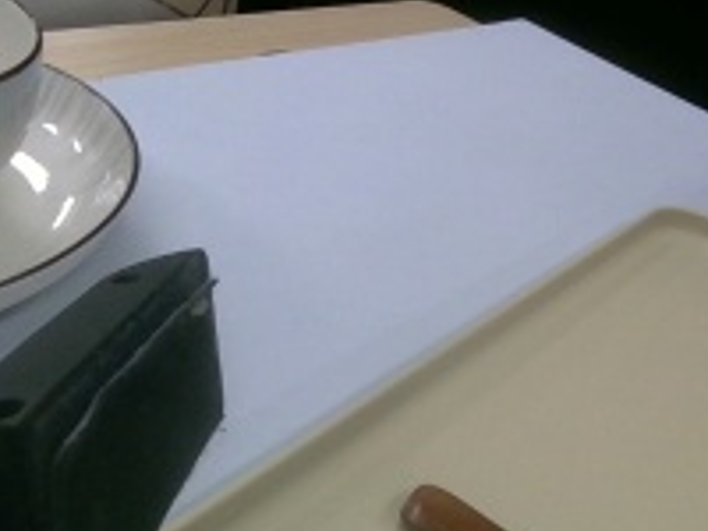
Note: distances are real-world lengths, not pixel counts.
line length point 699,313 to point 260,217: 7.9 inches
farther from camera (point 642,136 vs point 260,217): point 642,136
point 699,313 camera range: 13.2 inches
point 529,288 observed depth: 12.9 inches
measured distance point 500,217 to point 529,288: 2.2 inches
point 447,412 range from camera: 9.9 inches
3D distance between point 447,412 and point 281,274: 3.5 inches
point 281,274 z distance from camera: 11.9 inches
